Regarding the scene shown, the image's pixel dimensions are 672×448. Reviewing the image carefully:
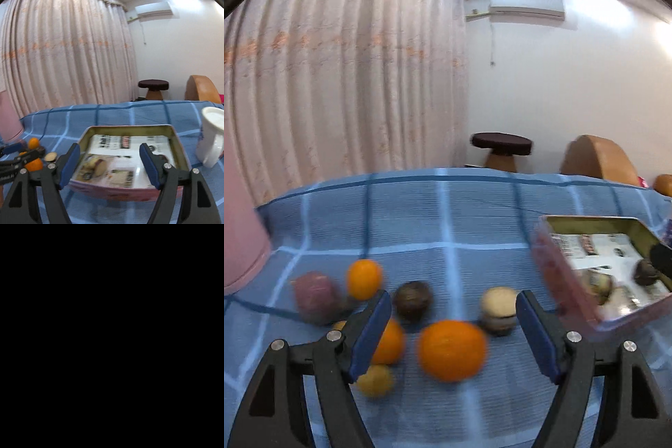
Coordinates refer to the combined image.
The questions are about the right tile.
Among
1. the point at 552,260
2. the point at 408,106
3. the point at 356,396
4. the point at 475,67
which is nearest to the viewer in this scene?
the point at 356,396

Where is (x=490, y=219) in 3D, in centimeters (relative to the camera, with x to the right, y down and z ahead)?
(5.6, -0.6, 27.6)

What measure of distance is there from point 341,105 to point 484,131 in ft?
5.95

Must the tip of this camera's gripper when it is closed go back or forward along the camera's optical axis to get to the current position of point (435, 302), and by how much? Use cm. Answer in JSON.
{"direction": "forward", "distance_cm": 5.7}

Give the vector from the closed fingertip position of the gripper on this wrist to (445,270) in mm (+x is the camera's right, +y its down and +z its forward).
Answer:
(-6, 5, 89)

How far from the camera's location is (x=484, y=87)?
204.3cm

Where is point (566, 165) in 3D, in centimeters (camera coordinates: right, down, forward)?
(112.0, -57.2, 173.9)

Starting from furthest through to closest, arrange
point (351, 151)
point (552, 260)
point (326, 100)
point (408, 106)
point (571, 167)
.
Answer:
point (571, 167) → point (408, 106) → point (351, 151) → point (326, 100) → point (552, 260)

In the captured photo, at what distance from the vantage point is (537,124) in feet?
6.76

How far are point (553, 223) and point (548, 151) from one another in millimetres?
2340

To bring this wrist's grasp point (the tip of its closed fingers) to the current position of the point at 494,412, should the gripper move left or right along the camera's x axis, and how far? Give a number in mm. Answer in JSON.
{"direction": "right", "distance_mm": 29}

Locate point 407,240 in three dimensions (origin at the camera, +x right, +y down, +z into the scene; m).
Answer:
(-0.049, 0.019, 0.256)

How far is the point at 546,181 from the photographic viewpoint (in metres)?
0.31

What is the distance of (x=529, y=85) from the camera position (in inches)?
72.64

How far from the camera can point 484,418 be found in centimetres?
9.5

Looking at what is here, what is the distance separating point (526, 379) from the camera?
0.390 feet

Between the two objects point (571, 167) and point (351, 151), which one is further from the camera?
point (571, 167)

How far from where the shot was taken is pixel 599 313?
0.11 meters

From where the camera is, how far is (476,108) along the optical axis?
221.1 cm

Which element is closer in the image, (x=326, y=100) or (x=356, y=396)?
(x=356, y=396)

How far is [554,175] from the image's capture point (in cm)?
32.4

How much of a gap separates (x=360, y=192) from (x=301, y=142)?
2.722 feet

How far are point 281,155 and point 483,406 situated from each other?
103.0cm

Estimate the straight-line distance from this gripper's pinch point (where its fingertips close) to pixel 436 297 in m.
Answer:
0.07

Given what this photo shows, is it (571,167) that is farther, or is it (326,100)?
(571,167)

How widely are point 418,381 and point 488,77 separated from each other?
2.61m

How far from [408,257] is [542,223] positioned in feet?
0.50
